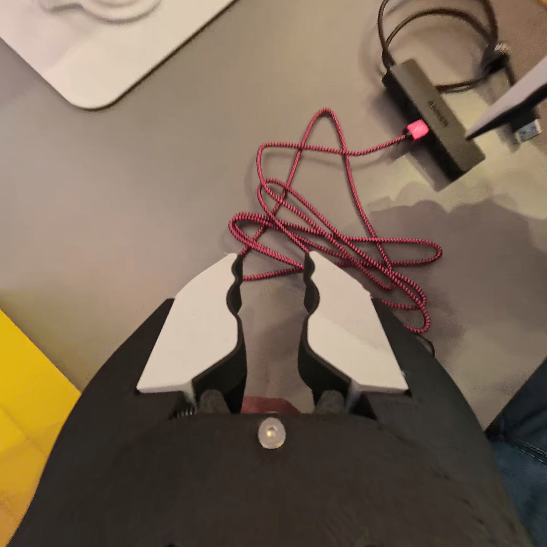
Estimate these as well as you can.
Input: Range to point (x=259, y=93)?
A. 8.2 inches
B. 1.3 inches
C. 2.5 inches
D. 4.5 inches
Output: A. 8.2 inches
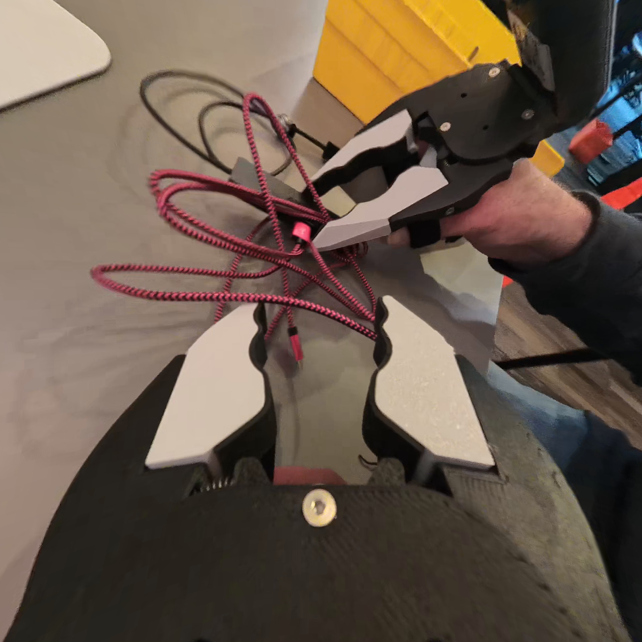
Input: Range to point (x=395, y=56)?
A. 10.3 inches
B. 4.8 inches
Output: A. 10.3 inches
